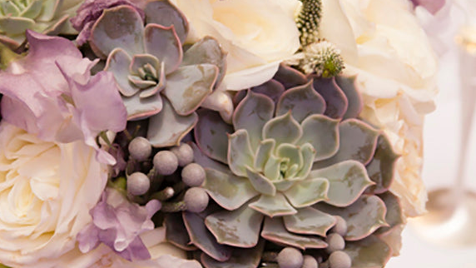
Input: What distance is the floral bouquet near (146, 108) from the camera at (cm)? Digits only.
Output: 74.8
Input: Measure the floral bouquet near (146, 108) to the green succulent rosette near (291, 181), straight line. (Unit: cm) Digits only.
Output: 7.2
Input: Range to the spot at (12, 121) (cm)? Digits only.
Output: 76.2
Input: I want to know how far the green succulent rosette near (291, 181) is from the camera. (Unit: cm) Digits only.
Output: 76.2
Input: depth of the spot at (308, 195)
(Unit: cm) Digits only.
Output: 76.1
